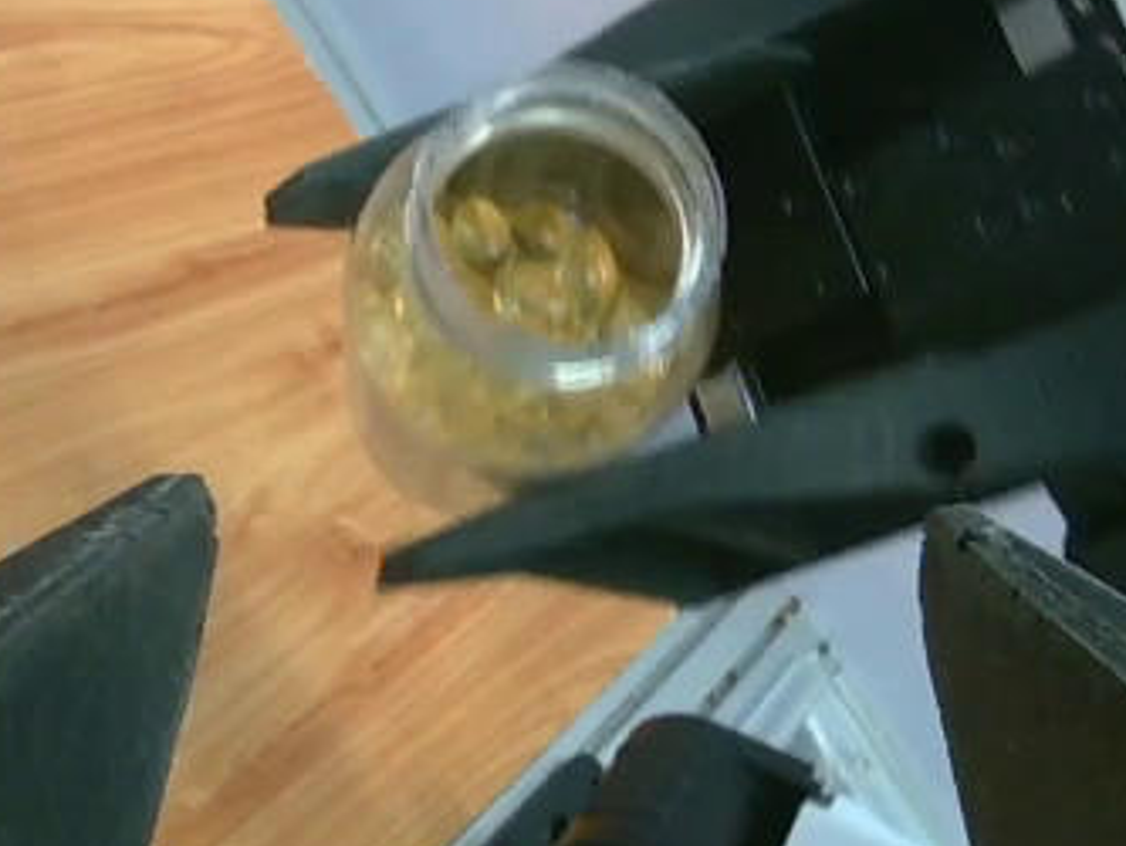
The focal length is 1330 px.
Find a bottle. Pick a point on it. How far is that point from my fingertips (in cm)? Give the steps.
Where the fingertips would meet: at (562, 528), depth ≈ 14.9 cm
Bottle: at (535, 248), depth ≈ 16.5 cm
Ahead = object depth − fingertip depth = 16.5 − 14.9 = 1.6 cm
Right of the fingertips ≈ -0.3 cm
Down from the fingertips ≈ -3.3 cm
Distance = √(ahead² + right² + down²) = √(1.6² + (-0.3)² + (-3.3)²) = 3.7 cm
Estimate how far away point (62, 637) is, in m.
0.11
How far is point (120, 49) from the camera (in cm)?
60.7
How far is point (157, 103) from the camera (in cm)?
60.5
